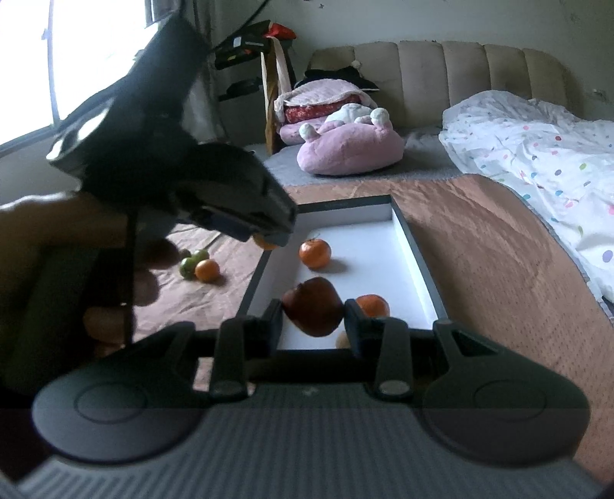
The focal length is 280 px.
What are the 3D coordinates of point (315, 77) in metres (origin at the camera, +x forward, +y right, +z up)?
(1.677, 0.024, 1.043)

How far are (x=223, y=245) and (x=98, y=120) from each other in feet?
1.323

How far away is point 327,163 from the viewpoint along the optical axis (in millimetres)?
729

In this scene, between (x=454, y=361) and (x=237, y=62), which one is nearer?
(x=454, y=361)

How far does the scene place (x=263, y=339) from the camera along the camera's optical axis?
91mm

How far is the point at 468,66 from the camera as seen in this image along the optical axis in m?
1.482

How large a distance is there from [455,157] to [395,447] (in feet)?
2.948

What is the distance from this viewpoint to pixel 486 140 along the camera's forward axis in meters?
0.768

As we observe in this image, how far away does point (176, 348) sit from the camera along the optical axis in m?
0.070

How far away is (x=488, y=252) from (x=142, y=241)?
0.382 metres

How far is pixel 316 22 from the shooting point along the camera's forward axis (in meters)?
1.748

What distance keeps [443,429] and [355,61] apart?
2.139m

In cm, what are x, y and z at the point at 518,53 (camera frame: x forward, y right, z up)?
(130.7, 148.1, 130.1)

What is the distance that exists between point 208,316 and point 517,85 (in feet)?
7.226

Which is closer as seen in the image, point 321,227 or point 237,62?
point 321,227

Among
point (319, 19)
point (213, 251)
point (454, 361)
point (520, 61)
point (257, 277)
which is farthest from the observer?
point (319, 19)

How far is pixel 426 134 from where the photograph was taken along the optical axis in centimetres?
136.5

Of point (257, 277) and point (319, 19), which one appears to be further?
point (319, 19)

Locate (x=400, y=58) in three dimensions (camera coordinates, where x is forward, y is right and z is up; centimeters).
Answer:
(163.4, 62.0, 122.9)

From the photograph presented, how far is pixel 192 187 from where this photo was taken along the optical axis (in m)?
0.132

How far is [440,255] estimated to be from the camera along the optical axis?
34.9cm

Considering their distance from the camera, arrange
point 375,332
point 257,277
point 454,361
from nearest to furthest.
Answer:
point 454,361 < point 375,332 < point 257,277

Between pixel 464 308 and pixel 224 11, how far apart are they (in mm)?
2616
